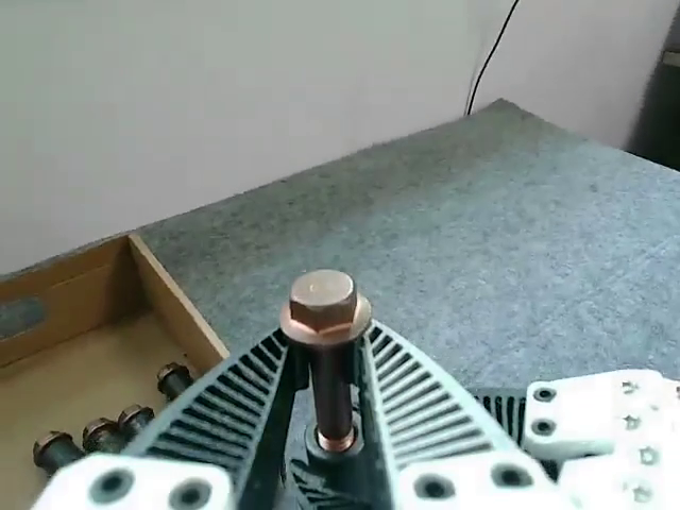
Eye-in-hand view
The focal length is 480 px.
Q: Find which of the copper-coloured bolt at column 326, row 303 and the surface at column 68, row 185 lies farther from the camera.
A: The surface at column 68, row 185
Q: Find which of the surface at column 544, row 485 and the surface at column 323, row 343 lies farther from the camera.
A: The surface at column 323, row 343
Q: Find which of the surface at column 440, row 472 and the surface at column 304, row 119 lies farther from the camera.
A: The surface at column 304, row 119
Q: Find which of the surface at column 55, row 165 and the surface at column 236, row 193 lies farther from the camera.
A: The surface at column 236, row 193
